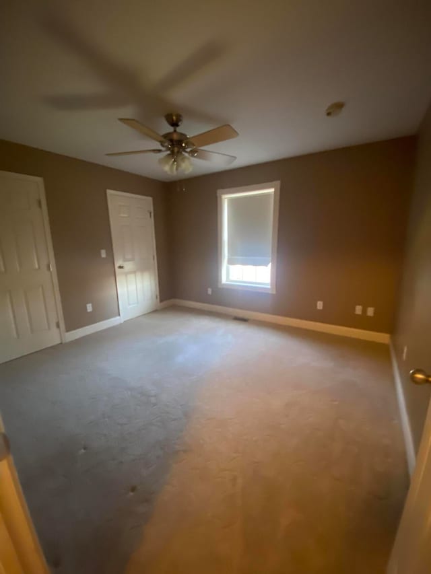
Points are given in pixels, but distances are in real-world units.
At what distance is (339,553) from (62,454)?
5.48 ft

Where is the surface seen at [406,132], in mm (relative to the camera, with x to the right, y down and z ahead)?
(2057, -1662, 2645)

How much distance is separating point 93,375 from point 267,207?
3261mm

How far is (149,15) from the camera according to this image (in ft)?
4.18

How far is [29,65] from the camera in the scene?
1595mm

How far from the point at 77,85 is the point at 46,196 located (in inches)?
67.7

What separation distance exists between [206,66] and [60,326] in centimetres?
335

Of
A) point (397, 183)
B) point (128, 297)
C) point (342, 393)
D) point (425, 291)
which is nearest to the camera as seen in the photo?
point (425, 291)

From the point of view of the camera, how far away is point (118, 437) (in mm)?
1774

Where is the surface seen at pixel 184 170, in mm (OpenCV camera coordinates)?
(-300, -1114, 2348)

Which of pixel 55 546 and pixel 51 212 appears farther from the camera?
pixel 51 212

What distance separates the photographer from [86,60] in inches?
61.6

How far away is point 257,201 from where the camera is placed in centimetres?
390

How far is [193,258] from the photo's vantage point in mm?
4727

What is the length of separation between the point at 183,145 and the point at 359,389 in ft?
8.87

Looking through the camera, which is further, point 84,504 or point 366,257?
point 366,257

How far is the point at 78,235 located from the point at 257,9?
3.14m

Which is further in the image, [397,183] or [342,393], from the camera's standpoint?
[397,183]

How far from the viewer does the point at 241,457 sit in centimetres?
160

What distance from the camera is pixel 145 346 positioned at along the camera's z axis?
127 inches

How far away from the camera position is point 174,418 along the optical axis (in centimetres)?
193

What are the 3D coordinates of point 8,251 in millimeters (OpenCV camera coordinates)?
(-2371, -409, 2811)

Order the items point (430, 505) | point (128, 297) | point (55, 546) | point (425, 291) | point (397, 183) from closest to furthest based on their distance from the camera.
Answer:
point (430, 505) → point (55, 546) → point (425, 291) → point (397, 183) → point (128, 297)
